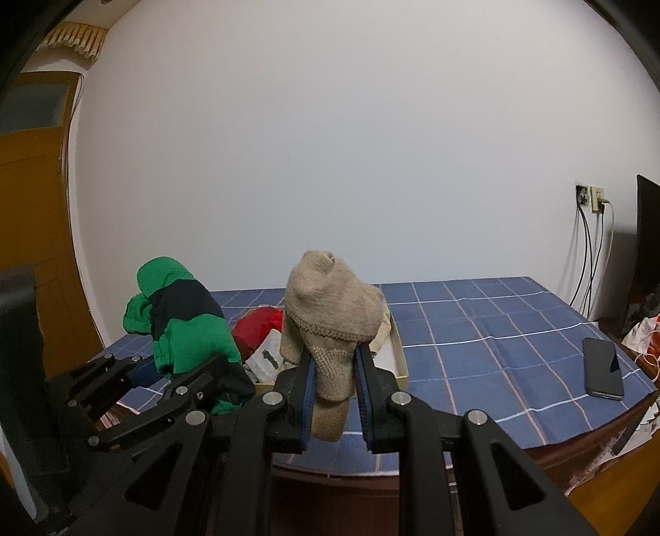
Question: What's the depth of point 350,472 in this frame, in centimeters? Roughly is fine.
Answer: Roughly 19 cm.

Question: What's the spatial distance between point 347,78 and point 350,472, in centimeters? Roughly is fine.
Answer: Roughly 80 cm.

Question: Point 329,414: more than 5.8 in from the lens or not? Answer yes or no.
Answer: No.

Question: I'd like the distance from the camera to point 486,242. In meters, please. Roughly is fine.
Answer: Roughly 0.61 m.

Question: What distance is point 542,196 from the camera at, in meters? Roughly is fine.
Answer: Roughly 0.52 m.

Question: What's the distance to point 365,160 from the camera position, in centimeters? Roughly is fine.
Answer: Roughly 60 cm.

